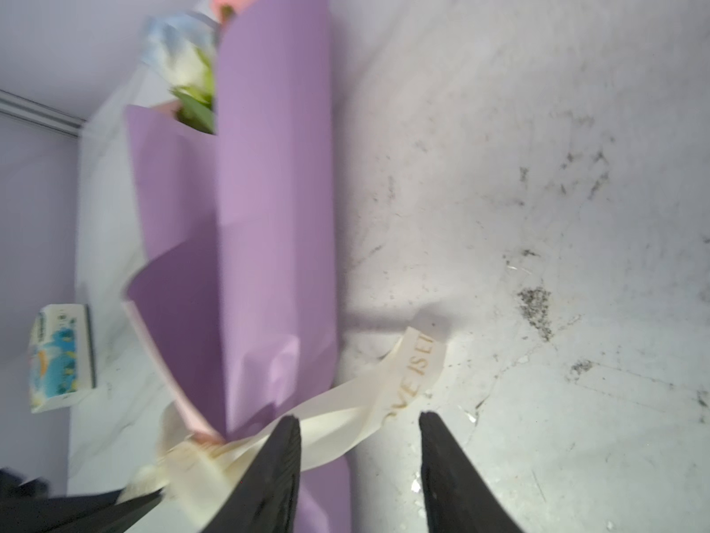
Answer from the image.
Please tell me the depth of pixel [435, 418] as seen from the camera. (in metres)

0.089 m

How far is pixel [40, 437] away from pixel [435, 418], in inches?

30.9 in

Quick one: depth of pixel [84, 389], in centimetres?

47.8 cm

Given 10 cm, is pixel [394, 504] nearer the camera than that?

no

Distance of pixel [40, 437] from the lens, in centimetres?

54.6 cm

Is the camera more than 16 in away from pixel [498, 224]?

no

